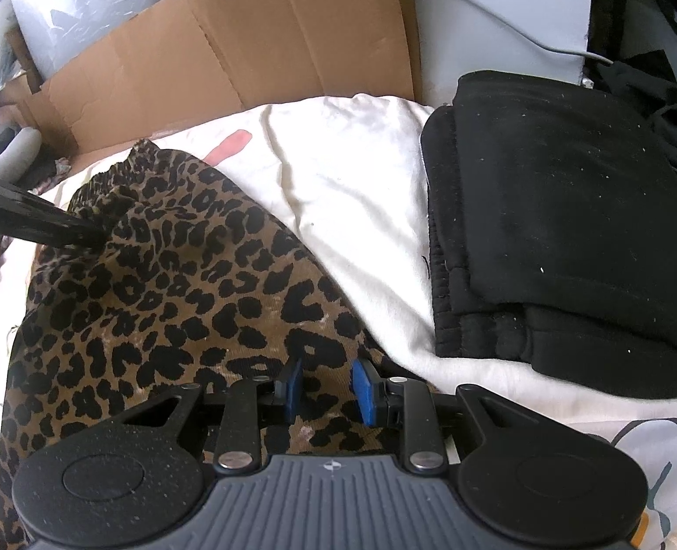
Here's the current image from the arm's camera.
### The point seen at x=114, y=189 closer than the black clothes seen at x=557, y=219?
no

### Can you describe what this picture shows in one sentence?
My gripper is above a leopard-print cloth on a white sheet, with folded black fabric to the right and cardboard behind.

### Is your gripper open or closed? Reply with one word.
Open

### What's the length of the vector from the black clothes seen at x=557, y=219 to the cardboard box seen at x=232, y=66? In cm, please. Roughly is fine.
38

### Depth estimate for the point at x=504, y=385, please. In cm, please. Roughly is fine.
13

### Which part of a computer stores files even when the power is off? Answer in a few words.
The hard drive or SSD

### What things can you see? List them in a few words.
Leopard-print cloth, folded black fabric, white sheet, cardboard, gripper

